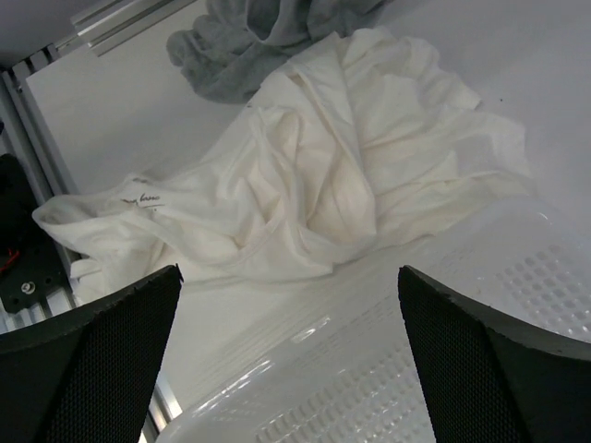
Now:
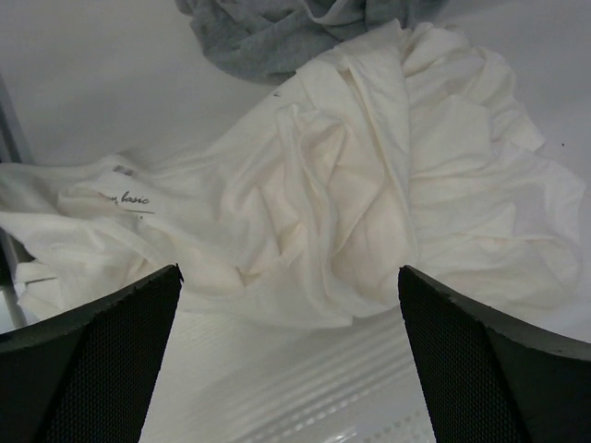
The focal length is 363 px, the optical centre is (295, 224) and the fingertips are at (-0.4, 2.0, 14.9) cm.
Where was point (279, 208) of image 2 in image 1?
[263, 190]
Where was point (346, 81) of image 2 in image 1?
[296, 82]
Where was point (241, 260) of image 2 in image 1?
[234, 230]
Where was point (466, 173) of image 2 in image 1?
[413, 134]
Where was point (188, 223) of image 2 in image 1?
[191, 208]
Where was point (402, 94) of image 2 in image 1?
[340, 82]
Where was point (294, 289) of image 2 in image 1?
[280, 248]
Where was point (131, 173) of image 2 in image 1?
[146, 181]
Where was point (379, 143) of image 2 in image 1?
[328, 121]
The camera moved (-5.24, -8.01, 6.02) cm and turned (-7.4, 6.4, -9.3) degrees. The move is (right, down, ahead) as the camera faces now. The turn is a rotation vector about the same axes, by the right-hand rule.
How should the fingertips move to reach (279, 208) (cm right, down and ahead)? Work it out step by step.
In image 1: (263, 190)
Lens distortion: small
With the camera's turn undone = (263, 190) rotated by (7.4, -6.4, 9.3) degrees = (231, 133)
Shift in y = 133 - 208 = -75 px
Pixels from centre = 133 - 224 = -91 px
Depth = (focal length · move down - pixels from centre · move ahead) / shift = (363 · (-8.01) - (-91) · 6.02) / (-75) = (-2907.63 - (-547.82)) / (-75) = -2359.81 / (-75) = 31.5 cm
Right of the camera = (x - centre x) · depth / focal length = (279 - 295) · 31.5 / 363 = -1.4 cm
Down from the camera = (y - centre y) · depth / focal length = (208 - 224) · 31.5 / 363 = -1.4 cm
From the fingertips = (right, down, depth) - fingertips = (-1.4, -1.4, 31.5) - (-0.4, 2.0, 14.9) = (-1.0, -3.4, 16.6) cm
Would closing now pinch that exact spot? no
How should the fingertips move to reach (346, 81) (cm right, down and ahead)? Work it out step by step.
In image 1: (296, 82)
Lens distortion: small
With the camera's turn undone = (296, 82) rotated by (7.4, -6.4, 9.3) degrees = (283, 23)
Shift in x = 283 - 346 = -63 px
Pixels from centre = 283 - 295 = -12 px
Depth = (focal length · move right - pixels from centre · move ahead) / shift = (363 · (-5.24) - (-12) · 6.02) / (-63) = (-1902.12 - (-72.24)) / (-63) = -1829.88 / (-63) = 29.0 cm
Right of the camera = (x - centre x) · depth / focal length = (346 - 295) · 29.0 / 363 = 4.1 cm
Down from the camera = (y - centre y) · depth / focal length = (81 - 224) · 29.0 / 363 = -11.4 cm
From the fingertips = (right, down, depth) - fingertips = (4.1, -11.4, 29.0) - (-0.4, 2.0, 14.9) = (4.5, -13.4, 14.1) cm
Would closing now pinch that exact spot? no
